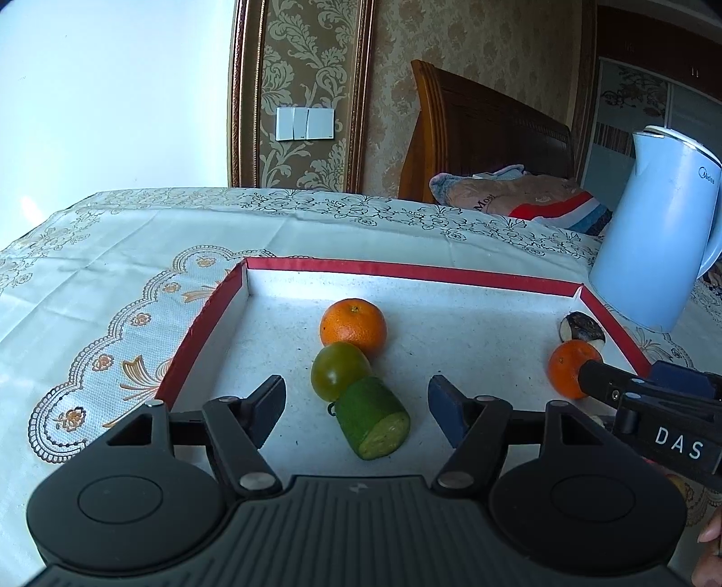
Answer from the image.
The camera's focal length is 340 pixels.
Q1. Which sits further from the lens, the spot at (x=422, y=451) or the spot at (x=560, y=375)?
A1. the spot at (x=560, y=375)

Q2. Distance of the spot at (x=488, y=156) from the lens? A rough figure will do.
A2. around 50 inches

Q3. Quick one: depth of the spot at (x=321, y=13)? A rough figure will do.
A3. around 26 inches

Q4. What's the depth of the spot at (x=384, y=400) in this frame? A rough figure will do.
A4. around 6 inches

